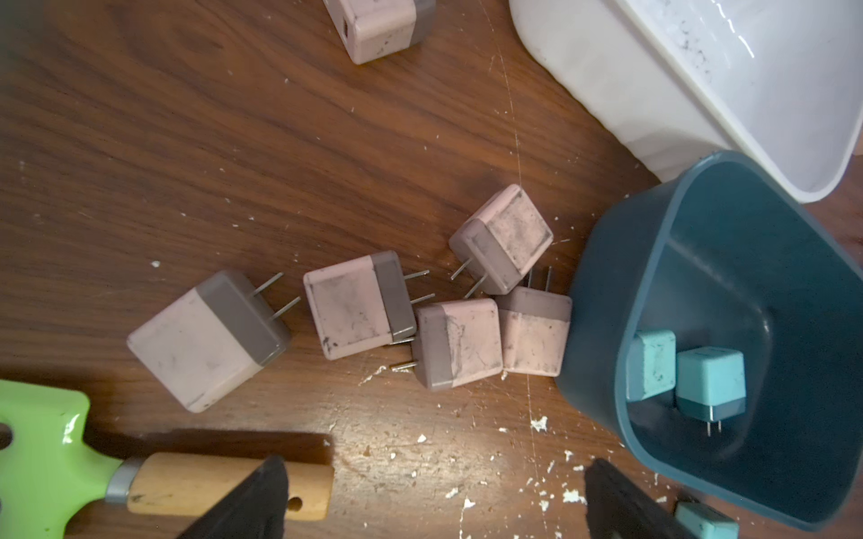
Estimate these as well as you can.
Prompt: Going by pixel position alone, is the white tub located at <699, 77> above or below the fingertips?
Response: above

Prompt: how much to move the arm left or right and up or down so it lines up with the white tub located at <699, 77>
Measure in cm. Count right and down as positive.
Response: (13.0, -10.6)

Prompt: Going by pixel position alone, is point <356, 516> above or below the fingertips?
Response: below

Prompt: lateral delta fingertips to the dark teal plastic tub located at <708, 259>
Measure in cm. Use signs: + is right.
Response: 21.7

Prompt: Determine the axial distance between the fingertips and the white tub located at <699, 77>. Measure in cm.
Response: 11.2

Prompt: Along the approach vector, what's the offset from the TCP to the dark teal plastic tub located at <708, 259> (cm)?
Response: 15.8

